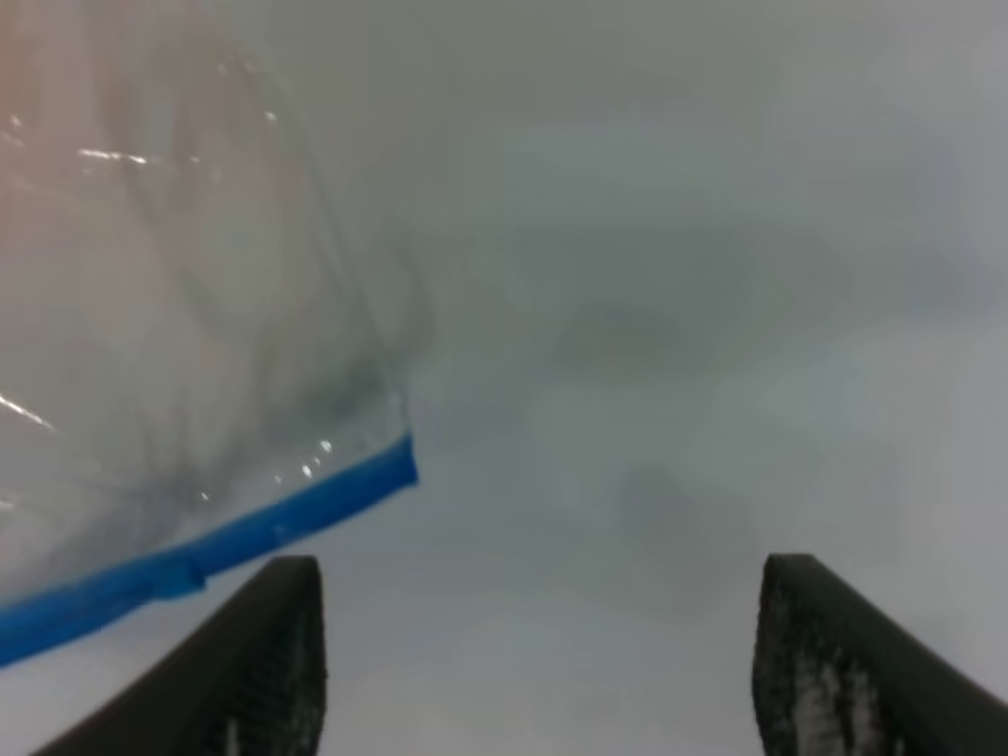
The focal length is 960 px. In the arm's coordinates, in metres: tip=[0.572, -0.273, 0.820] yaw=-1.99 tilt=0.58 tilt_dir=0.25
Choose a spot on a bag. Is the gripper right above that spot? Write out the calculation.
Bag: pixel (194, 377)
Spot straight below the gripper: (652, 547)
Offset right in the picture ≈ -0.105 m
Offset up in the picture ≈ 0.035 m
Picture right, in the arm's axes = (cos(yaw), sin(yaw)) = (cos(-1.99), sin(-1.99)) = (-0.407, -0.913)
Picture up, in the arm's axes = (-sin(yaw), cos(yaw)) = (0.913, -0.407)
Move = offset right * picture right + offset up * picture up = -0.105 * (-0.407, -0.913) + 0.035 * (0.913, -0.407) = (0.075, 0.082) m
New position = tip + move = (0.572, -0.273) + (0.075, 0.082) = (0.647, -0.191) m
Length of the move = sqrt(0.075^2 + 0.082^2) = 0.111 m
Lined up (within 0.02 m)? 0.111 >= 0.02, so no
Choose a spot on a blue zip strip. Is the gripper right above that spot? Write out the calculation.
Blue zip strip: pixel (68, 613)
Spot straight below the gripper: (652, 547)
Offset right in the picture ≈ -0.142 m
Offset up in the picture ≈ -0.021 m
Picture right, in the arm's axes = (cos(yaw), sin(yaw)) = (cos(-1.99), sin(-1.99)) = (-0.407, -0.913)
Picture up, in the arm's axes = (-sin(yaw), cos(yaw)) = (0.913, -0.407)
Move = offset right * picture right + offset up * picture up = -0.142 * (-0.407, -0.913) + (-0.021) * (0.913, -0.407) = (0.039, 0.138) m
New position = tip + move = (0.572, -0.273) + (0.039, 0.138) = (0.611, -0.135) m
Length of the move = sqrt(0.039^2 + 0.138^2) = 0.143 m
Lined up (within 0.02 m)? 0.143 >= 0.02, so no
